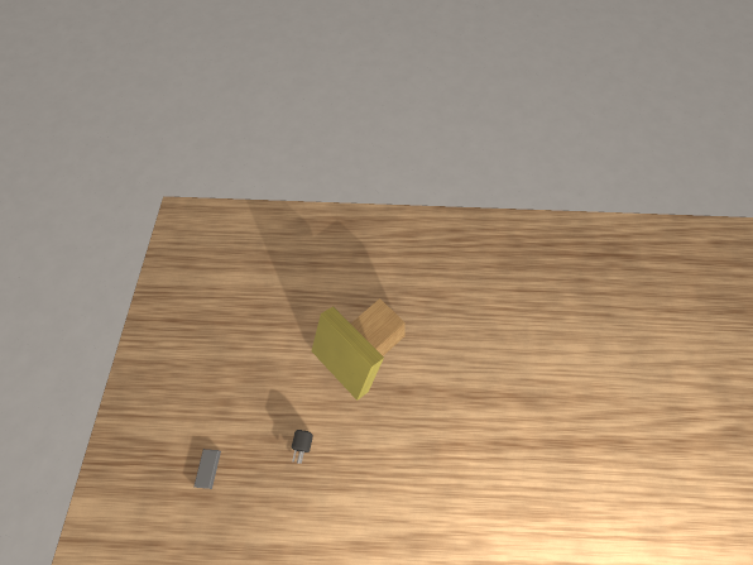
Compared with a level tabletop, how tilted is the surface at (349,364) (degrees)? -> Approx. 68 degrees.
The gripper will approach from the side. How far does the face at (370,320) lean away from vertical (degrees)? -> Approx. 90 degrees.
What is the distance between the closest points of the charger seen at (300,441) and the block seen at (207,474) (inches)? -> Approx. 4.7 inches.
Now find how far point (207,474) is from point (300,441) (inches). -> Approx. 6.2 inches.
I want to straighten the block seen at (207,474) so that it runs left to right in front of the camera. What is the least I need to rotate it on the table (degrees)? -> Approx. 84 degrees.
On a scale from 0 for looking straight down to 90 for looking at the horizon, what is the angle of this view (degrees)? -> Approx. 27 degrees.
